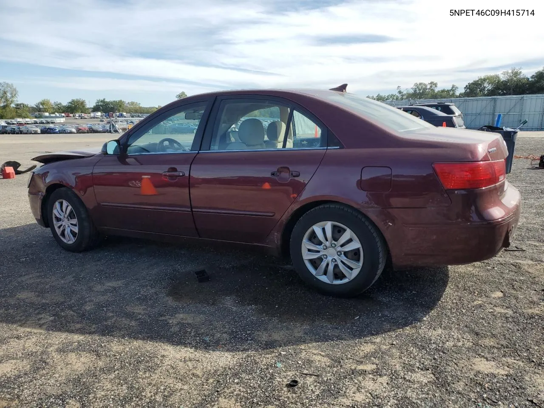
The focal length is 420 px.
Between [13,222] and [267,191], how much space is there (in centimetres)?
480

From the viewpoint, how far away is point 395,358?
8.28 feet

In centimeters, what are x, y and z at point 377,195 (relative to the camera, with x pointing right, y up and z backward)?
(76, 6, -303)

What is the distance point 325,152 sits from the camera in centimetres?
327

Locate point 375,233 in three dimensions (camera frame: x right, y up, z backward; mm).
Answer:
(763, -222, -3115)

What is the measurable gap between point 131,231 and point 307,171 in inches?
84.3

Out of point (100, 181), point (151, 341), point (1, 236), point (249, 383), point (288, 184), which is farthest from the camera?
point (1, 236)

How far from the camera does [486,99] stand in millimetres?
34219

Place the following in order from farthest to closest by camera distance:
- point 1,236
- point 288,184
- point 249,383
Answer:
1. point 1,236
2. point 288,184
3. point 249,383

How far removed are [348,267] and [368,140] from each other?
983 millimetres

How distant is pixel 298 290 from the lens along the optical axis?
3.56 meters

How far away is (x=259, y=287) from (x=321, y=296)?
1.88ft

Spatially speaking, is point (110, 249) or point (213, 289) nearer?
point (213, 289)

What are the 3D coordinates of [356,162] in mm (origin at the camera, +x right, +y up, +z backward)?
(622, 309, -3102)

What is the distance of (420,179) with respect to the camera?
2.90 meters

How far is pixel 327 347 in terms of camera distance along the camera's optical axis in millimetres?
2686

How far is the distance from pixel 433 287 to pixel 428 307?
39 cm

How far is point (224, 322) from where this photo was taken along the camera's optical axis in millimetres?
3053

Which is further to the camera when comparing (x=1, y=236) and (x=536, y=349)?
(x=1, y=236)

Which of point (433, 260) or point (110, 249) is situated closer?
point (433, 260)

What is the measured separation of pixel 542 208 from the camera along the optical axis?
597 cm

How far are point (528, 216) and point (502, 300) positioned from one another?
2.87 m

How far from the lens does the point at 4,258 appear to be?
183 inches
